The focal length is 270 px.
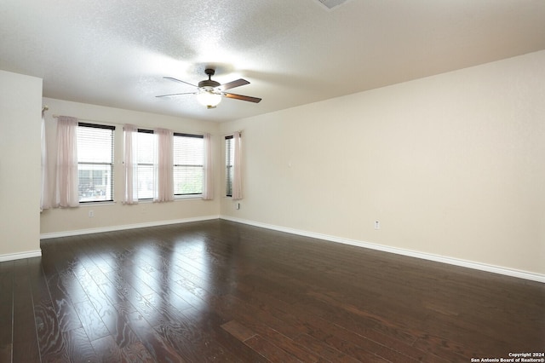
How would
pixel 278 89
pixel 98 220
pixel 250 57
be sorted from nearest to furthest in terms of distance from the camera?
pixel 250 57, pixel 278 89, pixel 98 220

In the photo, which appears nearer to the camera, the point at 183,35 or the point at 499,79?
the point at 183,35

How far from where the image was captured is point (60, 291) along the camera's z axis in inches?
106

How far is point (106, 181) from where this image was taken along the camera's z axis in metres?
5.57

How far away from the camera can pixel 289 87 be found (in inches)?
167

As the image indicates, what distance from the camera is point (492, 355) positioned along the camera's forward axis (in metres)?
1.78

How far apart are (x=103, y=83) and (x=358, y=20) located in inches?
146

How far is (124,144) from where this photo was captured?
5.65 m

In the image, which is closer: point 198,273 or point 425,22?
point 425,22

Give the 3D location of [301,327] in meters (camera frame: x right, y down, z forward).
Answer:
(0.22, 1.14, 2.09)

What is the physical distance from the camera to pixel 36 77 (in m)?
3.85

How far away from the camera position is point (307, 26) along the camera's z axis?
2.53 metres

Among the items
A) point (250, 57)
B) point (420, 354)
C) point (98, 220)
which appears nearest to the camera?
point (420, 354)

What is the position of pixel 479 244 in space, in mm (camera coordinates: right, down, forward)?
(2644, 801, 3420)

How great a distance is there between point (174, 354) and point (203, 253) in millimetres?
2319

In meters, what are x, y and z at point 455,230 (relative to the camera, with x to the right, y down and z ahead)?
(2.46, 0.66, 3.59)

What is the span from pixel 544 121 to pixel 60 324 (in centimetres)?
515

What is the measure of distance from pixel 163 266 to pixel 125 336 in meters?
1.55

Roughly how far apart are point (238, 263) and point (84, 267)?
196 cm

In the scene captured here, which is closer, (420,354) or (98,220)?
(420,354)

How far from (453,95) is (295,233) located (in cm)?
353

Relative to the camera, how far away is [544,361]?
5.64 feet

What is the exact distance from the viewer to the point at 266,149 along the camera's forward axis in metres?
6.12
